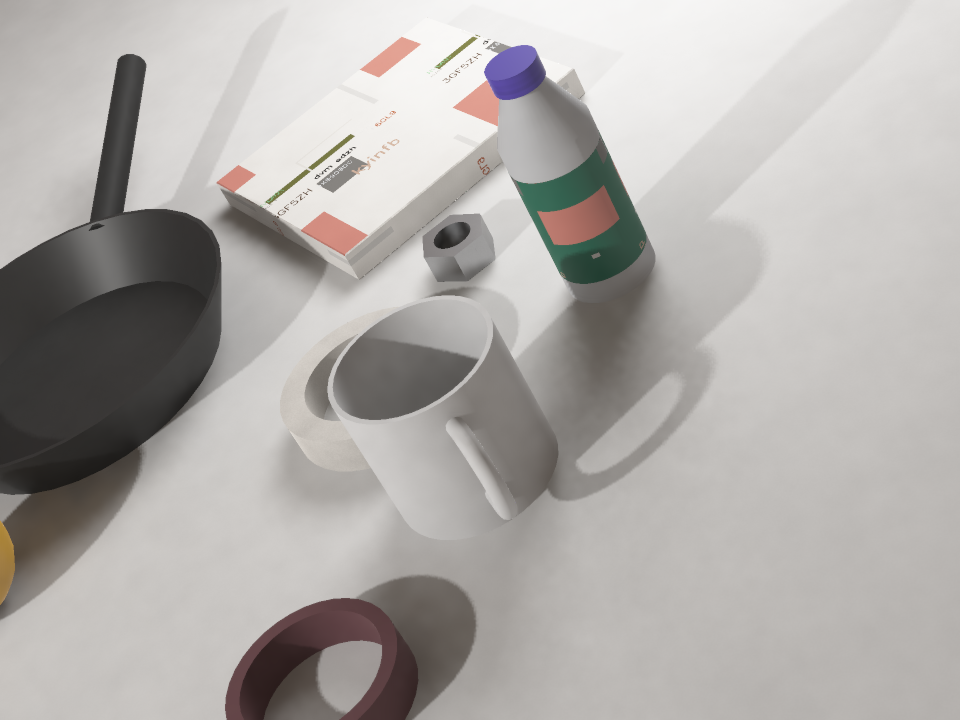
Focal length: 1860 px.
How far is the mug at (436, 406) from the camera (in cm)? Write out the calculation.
True size ≈ 12.5 cm
Edge pixels: (385, 314), (501, 524)
Size in the image = √((501 - 385)² + (524 - 314)²) = 240 px
Depth = focal length × true size / size in the image = 1860 × 12.5 / 240 = 96.9 cm
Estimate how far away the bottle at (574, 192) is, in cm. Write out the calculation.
True size ≈ 15.5 cm
Edge pixels: (503, 51), (625, 294)
Size in the image = √((625 - 503)² + (294 - 51)²) = 272 px
Depth = focal length × true size / size in the image = 1860 × 15.5 / 272 = 106.0 cm
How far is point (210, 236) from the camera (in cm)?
118.8
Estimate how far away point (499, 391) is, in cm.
91.6
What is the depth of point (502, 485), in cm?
88.6
